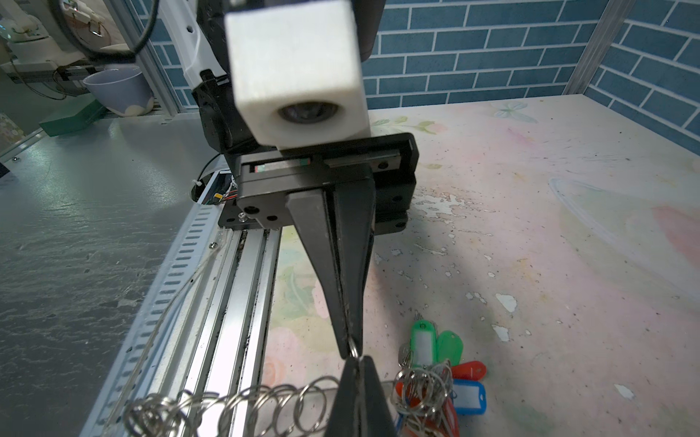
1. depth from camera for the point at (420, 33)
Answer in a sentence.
The camera sees the point at (420, 33) at a depth of 54.9 centimetres.
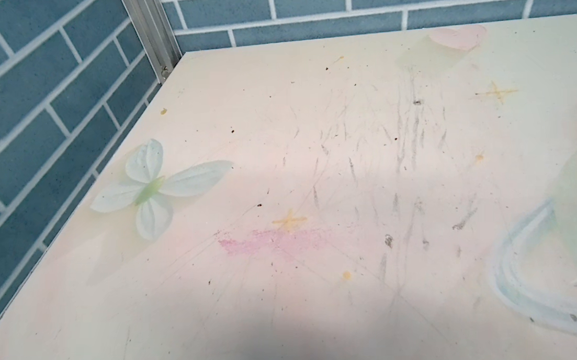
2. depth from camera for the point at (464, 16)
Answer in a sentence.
The camera sees the point at (464, 16) at a depth of 39.5 centimetres.
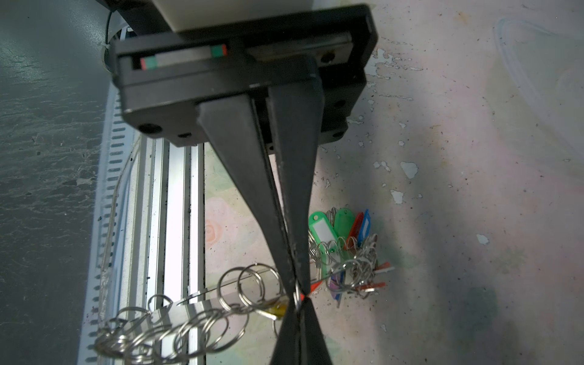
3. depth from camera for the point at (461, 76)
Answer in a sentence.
The camera sees the point at (461, 76) at a depth of 26.7 centimetres.
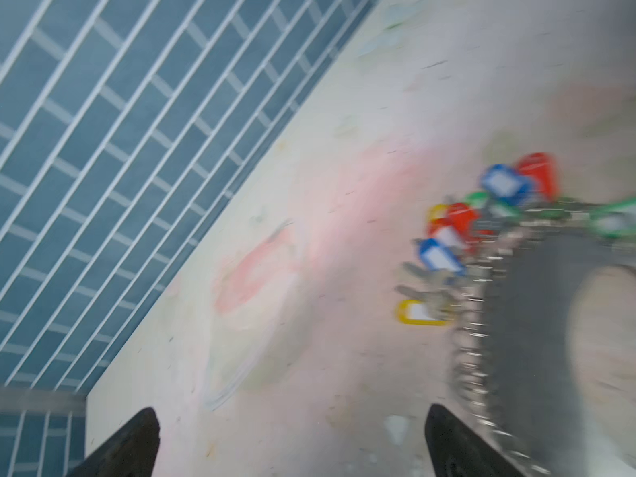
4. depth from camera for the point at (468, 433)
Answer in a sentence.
The camera sees the point at (468, 433) at a depth of 7.9 centimetres.
